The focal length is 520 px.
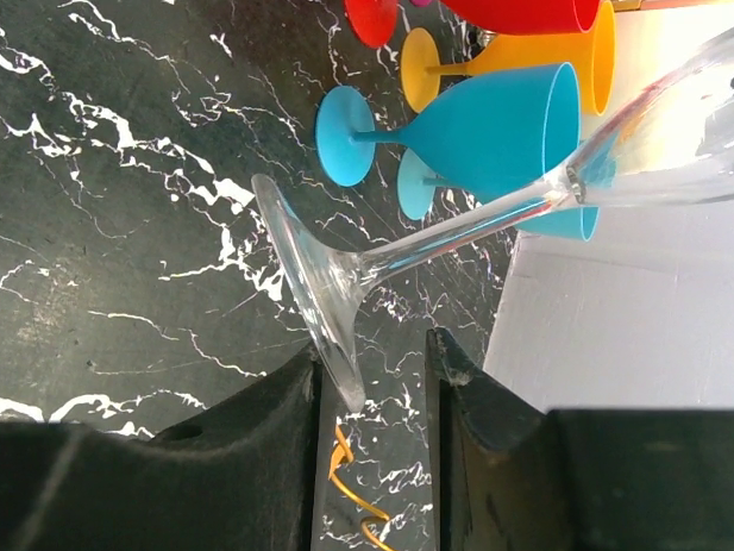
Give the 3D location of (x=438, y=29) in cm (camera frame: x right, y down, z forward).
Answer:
(7.0, -24.1, 49.9)

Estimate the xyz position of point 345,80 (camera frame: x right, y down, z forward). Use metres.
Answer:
(-0.015, -0.147, 0.391)

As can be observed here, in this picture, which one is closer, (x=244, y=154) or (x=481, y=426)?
(x=481, y=426)

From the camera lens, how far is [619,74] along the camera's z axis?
47.0 cm

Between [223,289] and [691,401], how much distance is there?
598 mm

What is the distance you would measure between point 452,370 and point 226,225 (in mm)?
237

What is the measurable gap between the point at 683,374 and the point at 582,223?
1.249 ft

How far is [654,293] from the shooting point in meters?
0.684

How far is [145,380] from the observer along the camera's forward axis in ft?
0.925

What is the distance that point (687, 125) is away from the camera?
134 mm

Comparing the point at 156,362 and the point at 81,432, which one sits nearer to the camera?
the point at 81,432

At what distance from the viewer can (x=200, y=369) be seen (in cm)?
31.2

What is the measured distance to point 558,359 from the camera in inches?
27.87

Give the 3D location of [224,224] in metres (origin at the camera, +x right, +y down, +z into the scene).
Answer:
(-0.084, -0.030, 0.313)

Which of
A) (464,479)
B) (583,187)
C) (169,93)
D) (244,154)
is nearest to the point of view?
(464,479)

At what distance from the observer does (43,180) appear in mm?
229

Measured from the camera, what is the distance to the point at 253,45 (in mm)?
314

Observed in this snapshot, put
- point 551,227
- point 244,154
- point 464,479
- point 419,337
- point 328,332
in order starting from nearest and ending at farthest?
point 464,479 → point 328,332 → point 244,154 → point 551,227 → point 419,337

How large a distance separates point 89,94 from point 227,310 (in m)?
0.137

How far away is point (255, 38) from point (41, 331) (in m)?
0.199

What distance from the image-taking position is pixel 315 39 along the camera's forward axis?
35.7 cm

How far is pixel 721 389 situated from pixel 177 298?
64.4cm

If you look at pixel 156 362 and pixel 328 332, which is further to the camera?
pixel 156 362
